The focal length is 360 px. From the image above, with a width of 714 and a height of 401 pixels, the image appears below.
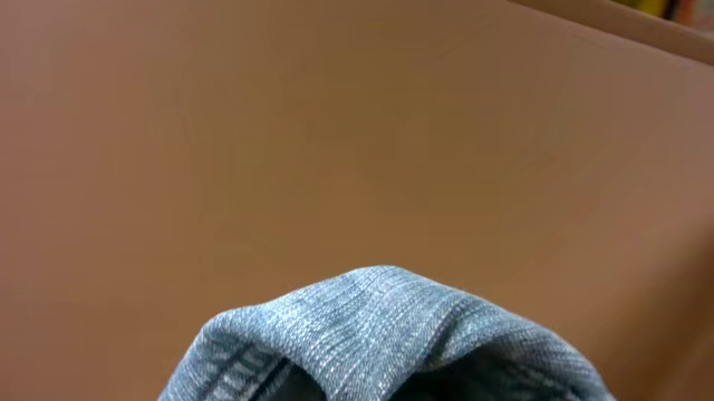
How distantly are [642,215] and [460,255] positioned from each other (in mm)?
327

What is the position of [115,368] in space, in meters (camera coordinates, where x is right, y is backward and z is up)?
(-0.323, -0.477, -0.223)

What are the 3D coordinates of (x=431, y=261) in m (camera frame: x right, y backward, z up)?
(0.108, -0.534, -0.088)

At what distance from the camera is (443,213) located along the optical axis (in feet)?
1.670

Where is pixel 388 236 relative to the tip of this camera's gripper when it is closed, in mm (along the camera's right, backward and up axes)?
(44, -407, -15)

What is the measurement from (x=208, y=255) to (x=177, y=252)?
0.035m

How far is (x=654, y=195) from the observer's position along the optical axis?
583 millimetres

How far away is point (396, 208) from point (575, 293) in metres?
0.382

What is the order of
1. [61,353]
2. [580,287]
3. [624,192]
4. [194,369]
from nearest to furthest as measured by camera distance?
[194,369]
[61,353]
[624,192]
[580,287]

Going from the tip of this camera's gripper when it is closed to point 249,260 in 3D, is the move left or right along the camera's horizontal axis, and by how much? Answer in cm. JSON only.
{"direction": "left", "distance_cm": 13.9}

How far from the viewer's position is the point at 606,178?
551mm

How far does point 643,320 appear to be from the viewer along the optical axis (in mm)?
686

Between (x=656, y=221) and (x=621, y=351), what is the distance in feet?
0.924

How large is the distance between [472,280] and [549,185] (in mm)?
183

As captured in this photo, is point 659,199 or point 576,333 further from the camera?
point 576,333

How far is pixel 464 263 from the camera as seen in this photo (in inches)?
21.63

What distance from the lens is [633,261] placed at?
0.624 metres

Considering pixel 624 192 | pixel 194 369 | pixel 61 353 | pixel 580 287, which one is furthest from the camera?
pixel 580 287

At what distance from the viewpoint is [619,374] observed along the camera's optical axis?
2.397ft

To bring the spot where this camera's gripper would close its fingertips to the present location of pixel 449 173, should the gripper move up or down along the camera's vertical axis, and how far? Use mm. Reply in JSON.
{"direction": "up", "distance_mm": 72}

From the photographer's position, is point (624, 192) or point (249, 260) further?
point (624, 192)

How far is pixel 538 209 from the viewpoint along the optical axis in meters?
0.544

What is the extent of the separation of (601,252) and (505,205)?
22.2 cm

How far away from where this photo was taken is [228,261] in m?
0.459

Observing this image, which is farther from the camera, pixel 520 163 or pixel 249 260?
pixel 520 163

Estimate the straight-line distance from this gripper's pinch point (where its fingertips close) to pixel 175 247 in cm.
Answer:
40.8

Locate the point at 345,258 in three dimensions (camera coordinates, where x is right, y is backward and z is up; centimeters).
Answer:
(-1.7, -49.8, -7.9)
